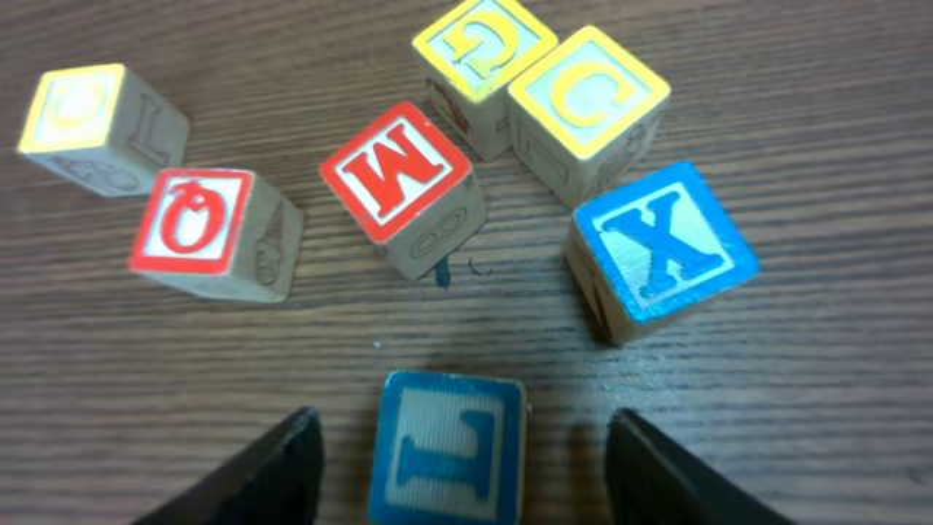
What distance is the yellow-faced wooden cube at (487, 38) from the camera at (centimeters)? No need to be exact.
About 12 cm.

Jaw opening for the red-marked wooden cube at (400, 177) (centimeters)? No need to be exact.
About 3 cm.

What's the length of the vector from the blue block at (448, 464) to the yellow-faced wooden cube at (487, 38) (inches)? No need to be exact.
About 4 in.

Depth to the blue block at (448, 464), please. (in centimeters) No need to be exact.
About 9 cm.

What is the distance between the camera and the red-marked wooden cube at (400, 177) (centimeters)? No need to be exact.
About 12 cm.

